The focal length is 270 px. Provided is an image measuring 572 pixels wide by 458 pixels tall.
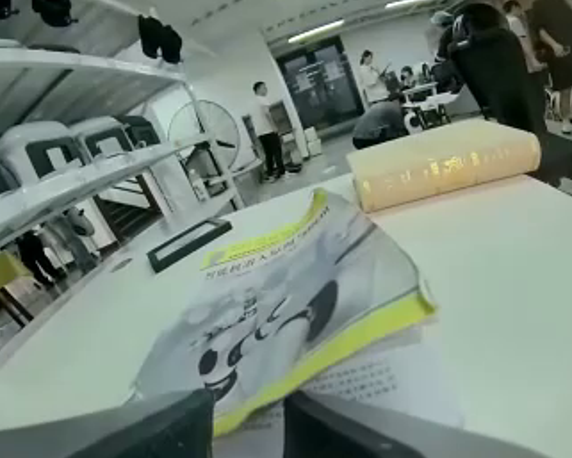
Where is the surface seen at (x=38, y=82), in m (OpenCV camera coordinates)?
(-0.881, -0.575, 0.695)

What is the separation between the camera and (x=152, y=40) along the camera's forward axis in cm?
126.9

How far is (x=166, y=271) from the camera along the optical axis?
39.1cm

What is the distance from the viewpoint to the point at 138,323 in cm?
27.4

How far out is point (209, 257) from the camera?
325mm

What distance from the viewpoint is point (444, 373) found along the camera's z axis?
11.4 centimetres

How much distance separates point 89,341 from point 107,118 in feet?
3.75

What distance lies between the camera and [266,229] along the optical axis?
0.39 meters

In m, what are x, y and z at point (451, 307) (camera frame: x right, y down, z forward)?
(0.104, 0.046, 0.152)

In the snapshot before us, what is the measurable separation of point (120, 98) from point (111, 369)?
1.66 m

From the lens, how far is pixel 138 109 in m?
1.72

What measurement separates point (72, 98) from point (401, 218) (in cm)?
142.6

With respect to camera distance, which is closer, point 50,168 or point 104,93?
point 50,168

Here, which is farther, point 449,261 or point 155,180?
point 155,180

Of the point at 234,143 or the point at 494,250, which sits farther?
the point at 234,143

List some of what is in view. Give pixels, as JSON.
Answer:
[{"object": "cover", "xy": [278, 303]}]

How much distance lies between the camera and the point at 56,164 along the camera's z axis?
73.0 cm

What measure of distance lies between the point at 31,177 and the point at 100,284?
519 mm
